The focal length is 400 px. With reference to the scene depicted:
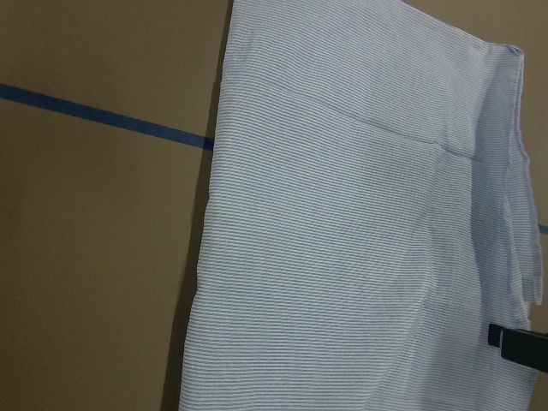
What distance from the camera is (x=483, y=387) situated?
40.4cm

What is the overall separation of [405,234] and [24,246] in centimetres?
32.0

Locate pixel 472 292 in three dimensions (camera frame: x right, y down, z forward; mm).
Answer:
(200, 86, 403)

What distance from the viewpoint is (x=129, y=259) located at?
0.962ft

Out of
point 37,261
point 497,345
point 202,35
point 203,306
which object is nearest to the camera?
point 37,261

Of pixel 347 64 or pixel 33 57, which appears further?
pixel 347 64

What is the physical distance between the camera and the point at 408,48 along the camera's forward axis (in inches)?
16.32

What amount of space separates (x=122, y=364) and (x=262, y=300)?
112mm

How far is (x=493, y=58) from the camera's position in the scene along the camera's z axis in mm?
443

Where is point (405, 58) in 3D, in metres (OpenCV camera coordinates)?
(0.135, -0.154, 0.412)

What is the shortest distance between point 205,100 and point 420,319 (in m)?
0.28

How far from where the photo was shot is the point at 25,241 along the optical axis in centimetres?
26.8

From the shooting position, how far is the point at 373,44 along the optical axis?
0.40 meters

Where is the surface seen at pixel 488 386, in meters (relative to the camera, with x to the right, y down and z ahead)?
(0.220, 0.184, 0.408)

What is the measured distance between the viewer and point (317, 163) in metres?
0.36

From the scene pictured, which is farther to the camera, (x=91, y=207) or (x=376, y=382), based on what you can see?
(x=376, y=382)

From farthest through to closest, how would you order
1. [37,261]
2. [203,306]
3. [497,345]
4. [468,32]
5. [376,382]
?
1. [468,32]
2. [497,345]
3. [376,382]
4. [203,306]
5. [37,261]

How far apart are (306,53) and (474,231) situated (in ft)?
0.83

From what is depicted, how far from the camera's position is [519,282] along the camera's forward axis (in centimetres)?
42.5

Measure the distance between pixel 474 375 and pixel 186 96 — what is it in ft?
1.26

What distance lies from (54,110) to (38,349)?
165 millimetres

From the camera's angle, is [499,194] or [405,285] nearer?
[405,285]

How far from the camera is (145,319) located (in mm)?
294
